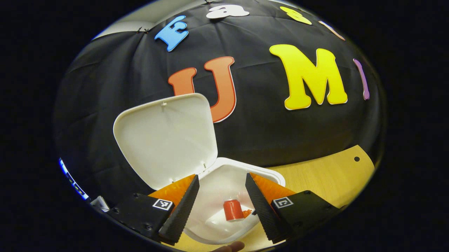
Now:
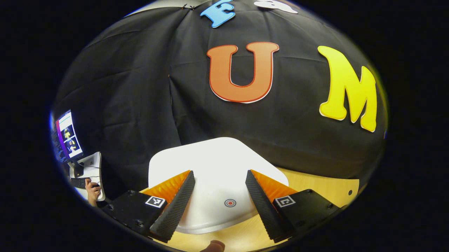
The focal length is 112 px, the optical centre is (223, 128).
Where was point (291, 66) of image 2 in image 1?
[248, 76]
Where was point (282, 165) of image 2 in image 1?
[272, 163]
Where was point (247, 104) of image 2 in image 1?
[219, 122]
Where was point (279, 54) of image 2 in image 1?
[235, 67]
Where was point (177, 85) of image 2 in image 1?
hidden
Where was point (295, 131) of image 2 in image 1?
[271, 132]
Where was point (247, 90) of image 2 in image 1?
[215, 109]
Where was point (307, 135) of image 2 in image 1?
[284, 131]
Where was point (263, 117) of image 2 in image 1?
[238, 129]
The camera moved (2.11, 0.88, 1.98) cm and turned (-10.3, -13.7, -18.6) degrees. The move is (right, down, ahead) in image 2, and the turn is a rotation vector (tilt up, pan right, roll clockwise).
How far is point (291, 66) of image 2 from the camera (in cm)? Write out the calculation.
In image 1: (248, 76)
Lens distortion: too large to triangulate
Depth by eye ≈ 25.8 cm
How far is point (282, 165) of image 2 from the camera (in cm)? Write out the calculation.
In image 1: (272, 163)
Lens distortion: too large to triangulate
Depth by eye ≈ 44.5 cm
